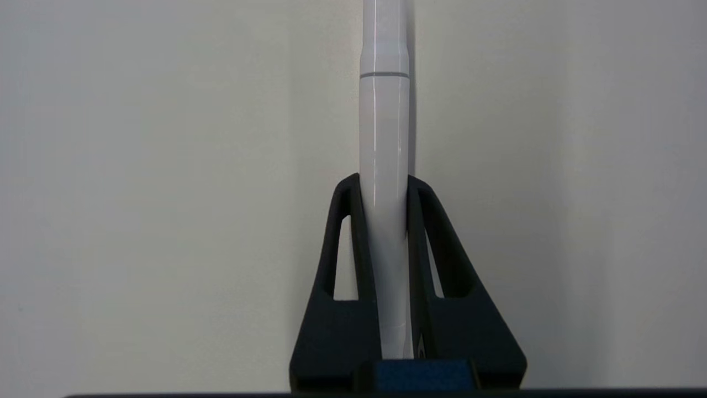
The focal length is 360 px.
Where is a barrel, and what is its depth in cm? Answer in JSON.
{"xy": [384, 126], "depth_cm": 11.9}
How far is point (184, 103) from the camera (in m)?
0.156
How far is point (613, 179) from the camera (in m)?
0.124
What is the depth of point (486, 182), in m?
0.131
